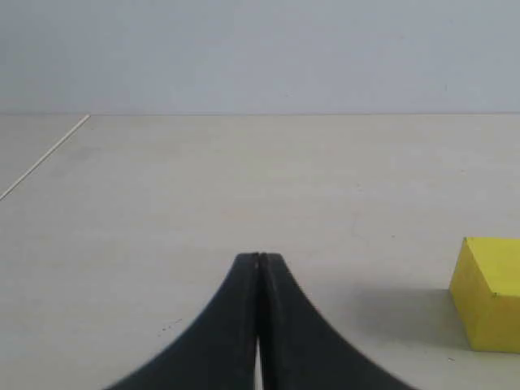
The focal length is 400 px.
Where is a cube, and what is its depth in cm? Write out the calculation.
Location: (490, 294)
Edge pixels: (484, 237), (484, 350)
Size in the image = 350 - 237 = 113 px
Real size ≈ 8.2 cm
Depth = focal length · real size / size in the image = 400 · 8.2 / 113 = 29.0 cm
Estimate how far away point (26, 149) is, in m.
0.609
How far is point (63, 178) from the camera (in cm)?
53.5
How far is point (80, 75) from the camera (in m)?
0.674
